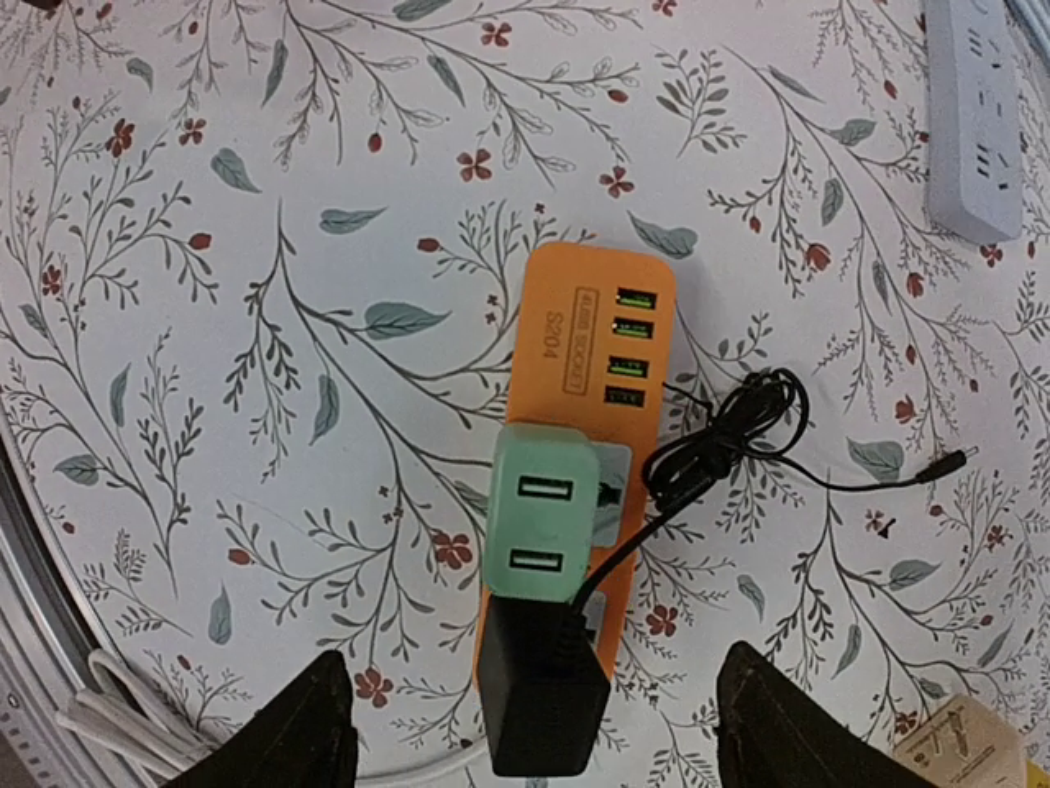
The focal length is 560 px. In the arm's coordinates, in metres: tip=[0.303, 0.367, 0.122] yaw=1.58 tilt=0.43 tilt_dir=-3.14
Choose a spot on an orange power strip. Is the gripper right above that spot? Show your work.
Orange power strip: pixel (596, 304)
Spot straight below the gripper: (532, 604)
Gap right in the picture ≈ 0.022 m
Gap up in the picture ≈ 0.079 m
Picture right, in the arm's axes = (cos(yaw), sin(yaw)) = (cos(1.58), sin(1.58)) = (-0.009, 1.000)
Picture up, in the arm's axes = (-sin(yaw), cos(yaw)) = (-1.000, -0.009)
Move = gap right × picture right + gap up × picture up = 0.022 × (-0.009, 1.000) + 0.079 × (-1.000, -0.009) = (-0.079, 0.021) m
New position = tip + move = (0.303, 0.367) + (-0.079, 0.021) = (0.224, 0.388) m
Distance to move = √((-0.079)² + 0.021²) = 0.082 m
Lined up (within 0.02 m)? 0.082 ≥ 0.02, so no
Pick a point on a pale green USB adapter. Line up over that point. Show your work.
Pale green USB adapter: pixel (545, 467)
Spot straight below the gripper: (532, 604)
Gap right in the picture ≈ 0.003 m
Gap up in the picture ≈ 0.035 m
Picture right, in the arm's axes = (cos(yaw), sin(yaw)) = (cos(1.58), sin(1.58)) = (-0.009, 1.000)
Picture up, in the arm's axes = (-sin(yaw), cos(yaw)) = (-1.000, -0.009)
Move = gap right × picture right + gap up × picture up = 0.003 × (-0.009, 1.000) + 0.035 × (-1.000, -0.009) = (-0.035, 0.003) m
New position = tip + move = (0.303, 0.367) + (-0.035, 0.003) = (0.268, 0.370) m
Distance to move = √((-0.035)² + 0.003²) = 0.035 m
Lined up already (within 0.02 m)? 0.035 ≥ 0.02, so no
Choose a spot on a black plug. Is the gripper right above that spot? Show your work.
Black plug: pixel (545, 688)
Spot straight below the gripper: (532, 604)
Gap right in the picture ≈ 0.003 m
Gap up in the picture ≈ -0.018 m
Picture right, in the arm's axes = (cos(yaw), sin(yaw)) = (cos(1.58), sin(1.58)) = (-0.009, 1.000)
Picture up, in the arm's axes = (-sin(yaw), cos(yaw)) = (-1.000, -0.009)
Move = gap right × picture right + gap up × picture up = 0.003 × (-0.009, 1.000) + (-0.018) × (-1.000, -0.009) = (0.018, 0.003) m
New position = tip + move = (0.303, 0.367) + (0.018, 0.003) = (0.321, 0.370) m
Distance to move = √(0.018² + 0.003²) = 0.018 m
Lined up (within 0.02 m)? 0.018 < 0.02, so yes
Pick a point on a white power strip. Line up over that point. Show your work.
White power strip: pixel (975, 123)
Spot straight below the gripper: (532, 604)
Gap right in the picture ≈ 0.203 m
Gap up in the picture ≈ 0.168 m
Picture right, in the arm's axes = (cos(yaw), sin(yaw)) = (cos(1.58), sin(1.58)) = (-0.009, 1.000)
Picture up, in the arm's axes = (-sin(yaw), cos(yaw)) = (-1.000, -0.009)
Move = gap right × picture right + gap up × picture up = 0.203 × (-0.009, 1.000) + 0.168 × (-1.000, -0.009) = (-0.170, 0.201) m
New position = tip + move = (0.303, 0.367) + (-0.170, 0.201) = (0.133, 0.568) m
Distance to move = √((-0.170)² + 0.201²) = 0.263 m
Lined up already (within 0.02 m)? 0.263 ≥ 0.02, so no
